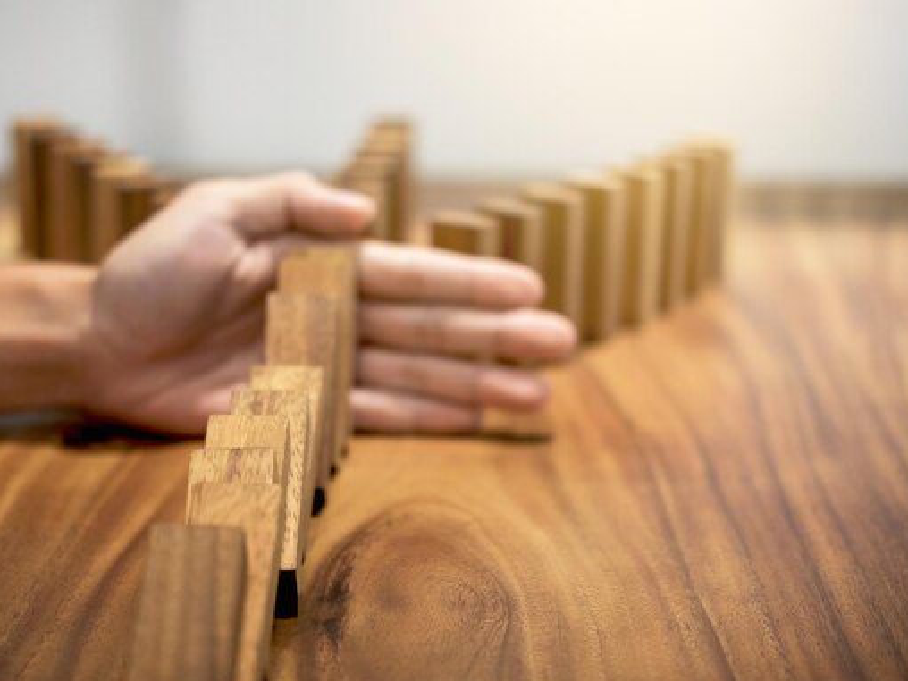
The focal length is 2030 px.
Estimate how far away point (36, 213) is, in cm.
89.8
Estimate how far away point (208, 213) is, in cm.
71.1
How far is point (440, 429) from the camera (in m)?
0.72
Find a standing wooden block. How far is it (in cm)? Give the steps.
Pixel: (345, 299)
Edge pixels: (319, 249), (345, 451)
Span in pixels = sqrt((345 - 319)^2 + (451 - 249)^2) = 204 px
True span ≈ 7.0 cm
Distance = focal length * true span / span in pixels = 2030 * 7.0 / 204 = 69.7 cm
